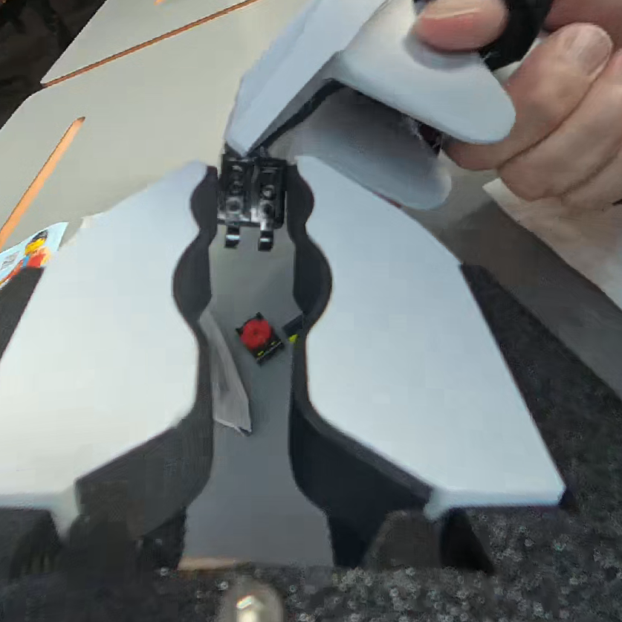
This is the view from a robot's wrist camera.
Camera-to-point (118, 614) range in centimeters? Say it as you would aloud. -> Five centimetres
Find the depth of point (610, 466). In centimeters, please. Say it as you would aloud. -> Seven centimetres
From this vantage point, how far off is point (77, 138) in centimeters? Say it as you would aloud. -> Sixty centimetres
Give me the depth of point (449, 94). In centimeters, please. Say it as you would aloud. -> Fourteen centimetres
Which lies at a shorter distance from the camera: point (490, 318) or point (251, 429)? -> Point (490, 318)
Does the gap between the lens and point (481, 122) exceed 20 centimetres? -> No
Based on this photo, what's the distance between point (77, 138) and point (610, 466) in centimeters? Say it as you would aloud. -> Sixty-four centimetres
